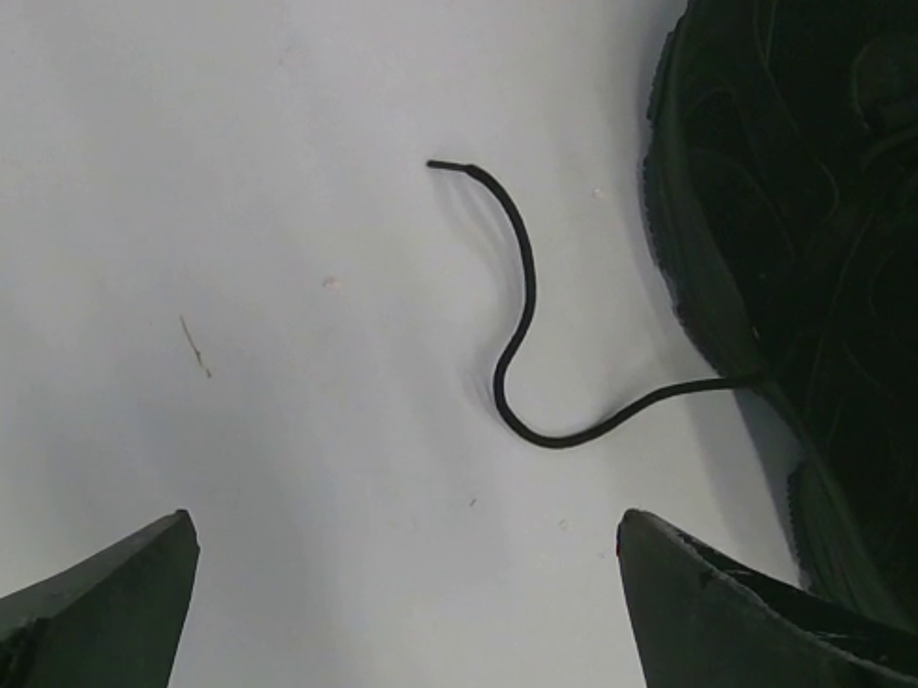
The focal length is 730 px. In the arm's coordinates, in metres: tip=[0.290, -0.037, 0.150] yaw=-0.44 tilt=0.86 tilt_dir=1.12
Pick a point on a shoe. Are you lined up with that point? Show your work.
Shoe: at (825, 167)
Spot straight below the gripper: (405, 482)
Gap right in the picture ≈ 0.131 m
Gap up in the picture ≈ 0.100 m
Picture right, in the arm's axes = (cos(yaw), sin(yaw)) = (cos(-0.44), sin(-0.44)) = (0.905, -0.426)
Picture up, in the arm's axes = (-sin(yaw), cos(yaw)) = (0.426, 0.905)
Move = gap right × picture right + gap up × picture up = 0.131 × (0.905, -0.426) + 0.100 × (0.426, 0.905) = (0.161, 0.035) m
New position = tip + move = (0.290, -0.037) + (0.161, 0.035) = (0.451, -0.002) m
Distance to move = √(0.161² + 0.035²) = 0.165 m
Lined up (within 0.02 m)? 0.165 ≥ 0.02, so no
